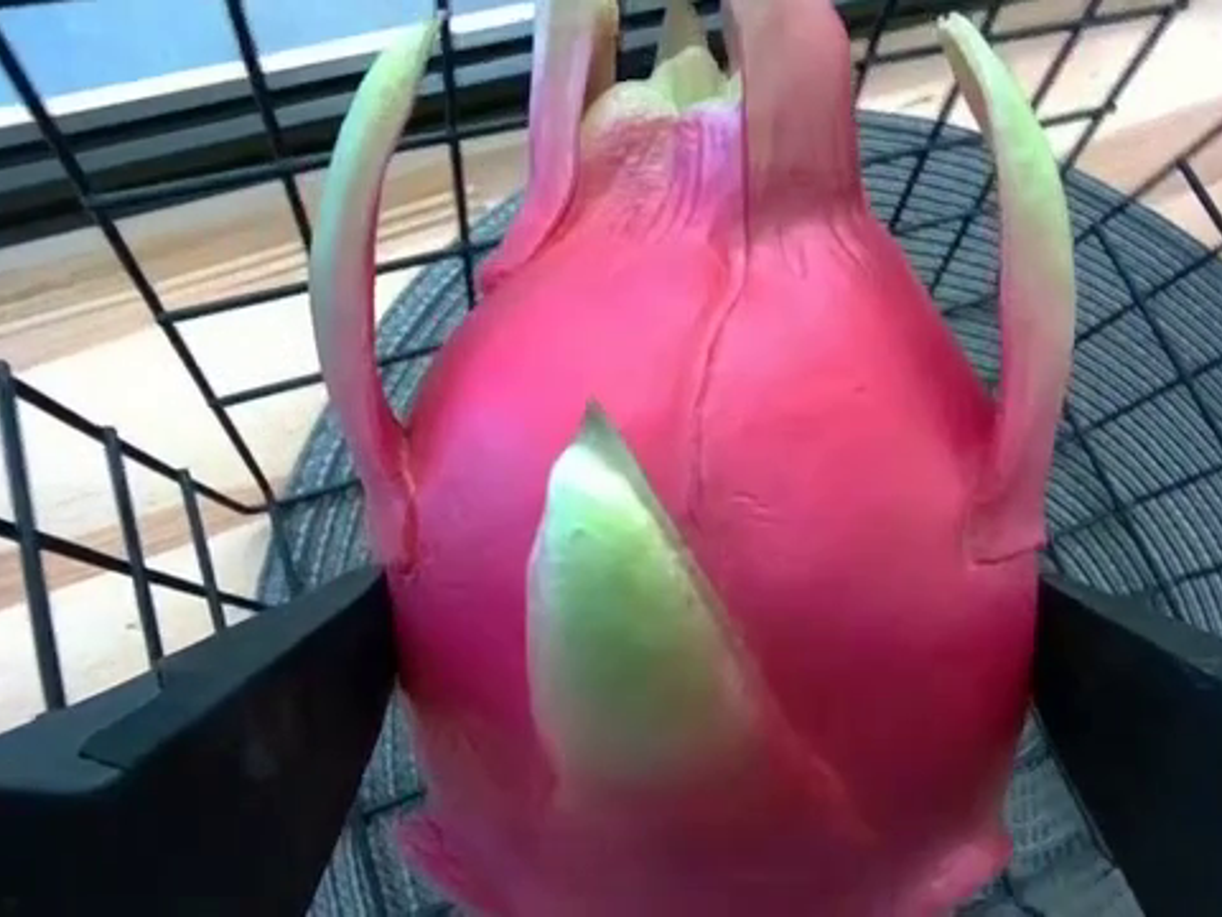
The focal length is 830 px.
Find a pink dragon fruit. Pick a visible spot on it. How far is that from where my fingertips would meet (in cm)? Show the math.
Where the fingertips would meet: pixel (728, 610), depth ~ 11.0 cm
Pink dragon fruit: pixel (711, 485), depth ~ 7.8 cm
Ahead = object depth - fingertip depth = 7.8 - 11.0 = -3.2 cm
Right of the fingertips ~ -0.4 cm
Down from the fingertips ~ -1.7 cm
Straight-line distance = sqrt(ahead**2 + right**2 + down**2) = sqrt((-3.2)**2 + (-0.4)**2 + (-1.7)**2) = 3.6 cm
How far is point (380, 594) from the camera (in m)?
0.097
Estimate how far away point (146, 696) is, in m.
0.068
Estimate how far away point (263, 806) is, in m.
0.073
